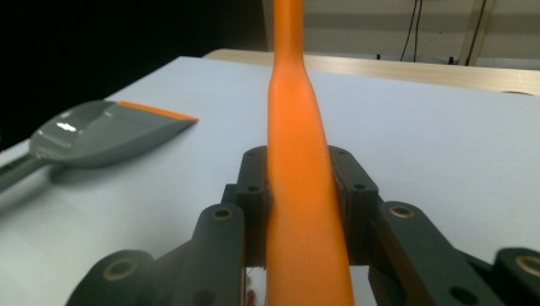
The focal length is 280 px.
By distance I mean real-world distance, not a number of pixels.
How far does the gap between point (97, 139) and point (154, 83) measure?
0.17m

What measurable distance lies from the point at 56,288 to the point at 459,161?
32.4 cm

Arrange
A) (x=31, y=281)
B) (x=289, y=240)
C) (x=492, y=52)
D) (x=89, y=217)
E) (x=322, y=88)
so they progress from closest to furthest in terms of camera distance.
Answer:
(x=289, y=240), (x=31, y=281), (x=89, y=217), (x=322, y=88), (x=492, y=52)

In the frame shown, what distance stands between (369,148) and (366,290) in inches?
5.15

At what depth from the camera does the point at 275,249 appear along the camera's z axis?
0.239 feet

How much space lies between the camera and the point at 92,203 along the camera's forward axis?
0.27m

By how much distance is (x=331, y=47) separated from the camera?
1.46 m

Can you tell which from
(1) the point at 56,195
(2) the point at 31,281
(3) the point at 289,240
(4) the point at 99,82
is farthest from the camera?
(4) the point at 99,82

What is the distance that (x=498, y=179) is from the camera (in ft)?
0.67

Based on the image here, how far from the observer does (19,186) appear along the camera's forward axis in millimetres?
313

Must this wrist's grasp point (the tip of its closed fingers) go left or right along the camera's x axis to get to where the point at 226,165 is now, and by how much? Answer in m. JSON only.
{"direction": "left", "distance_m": 0.052}

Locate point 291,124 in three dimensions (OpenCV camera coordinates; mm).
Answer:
(8, -10, 98)

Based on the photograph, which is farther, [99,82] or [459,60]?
[459,60]

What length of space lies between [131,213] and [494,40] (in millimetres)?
1431

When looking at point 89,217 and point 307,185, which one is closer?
point 307,185

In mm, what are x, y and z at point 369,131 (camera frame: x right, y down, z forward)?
(100, -20, 274)

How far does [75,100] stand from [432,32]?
1358 mm

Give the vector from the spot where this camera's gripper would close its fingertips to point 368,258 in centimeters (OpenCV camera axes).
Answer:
(1.9, 2.3, -3.5)

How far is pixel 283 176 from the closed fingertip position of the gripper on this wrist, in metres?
0.03

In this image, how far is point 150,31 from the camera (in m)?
0.88

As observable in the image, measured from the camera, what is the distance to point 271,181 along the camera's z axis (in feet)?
0.29

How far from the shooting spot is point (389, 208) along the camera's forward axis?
0.232 ft

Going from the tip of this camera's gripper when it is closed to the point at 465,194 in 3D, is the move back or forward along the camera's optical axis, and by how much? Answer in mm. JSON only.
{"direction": "forward", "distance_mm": 86}

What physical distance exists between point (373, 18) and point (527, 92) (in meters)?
1.12

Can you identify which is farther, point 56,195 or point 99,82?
point 99,82

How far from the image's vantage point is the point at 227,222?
0.221 feet

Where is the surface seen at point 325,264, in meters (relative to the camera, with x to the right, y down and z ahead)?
(0.014, 0.028, 0.069)
